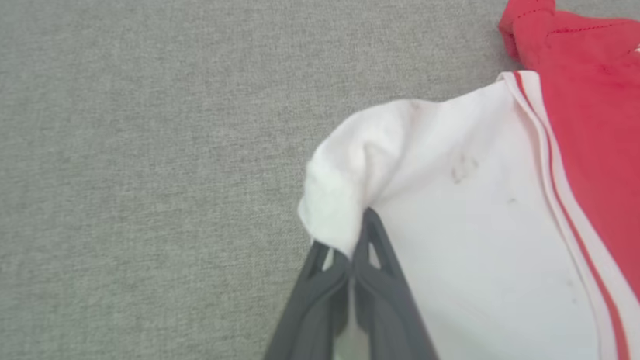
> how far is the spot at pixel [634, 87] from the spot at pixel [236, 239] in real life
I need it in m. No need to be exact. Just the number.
0.21
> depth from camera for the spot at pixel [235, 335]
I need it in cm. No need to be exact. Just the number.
15
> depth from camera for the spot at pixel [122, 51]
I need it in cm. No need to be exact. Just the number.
22
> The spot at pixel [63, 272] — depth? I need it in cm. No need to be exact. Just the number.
17
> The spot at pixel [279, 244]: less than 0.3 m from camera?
Yep.
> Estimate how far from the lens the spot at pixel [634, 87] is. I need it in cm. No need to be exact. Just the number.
17
